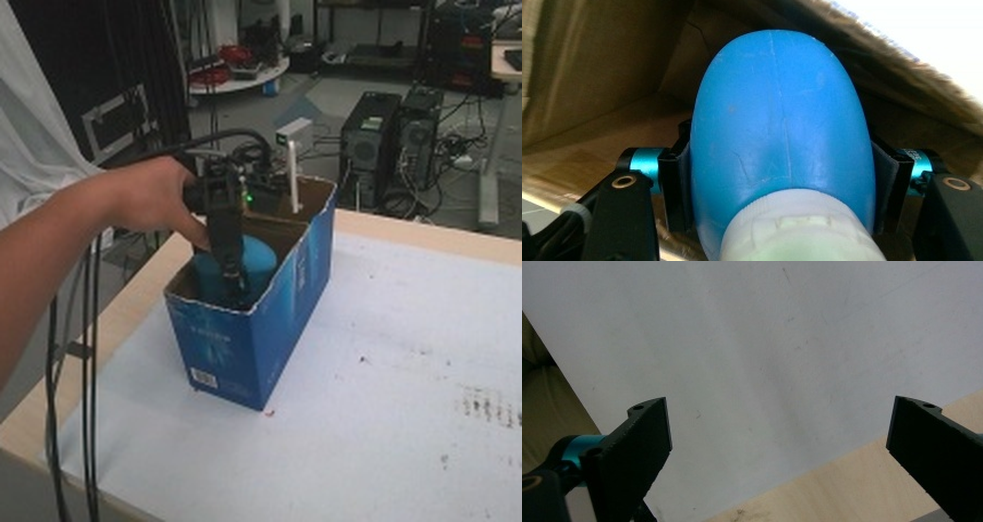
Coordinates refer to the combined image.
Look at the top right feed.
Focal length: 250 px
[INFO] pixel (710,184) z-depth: 0.079 metres
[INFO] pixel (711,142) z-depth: 0.081 metres
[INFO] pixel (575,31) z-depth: 0.090 metres
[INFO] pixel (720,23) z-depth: 0.211 metres
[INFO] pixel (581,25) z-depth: 0.093 metres
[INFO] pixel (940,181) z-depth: 0.073 metres
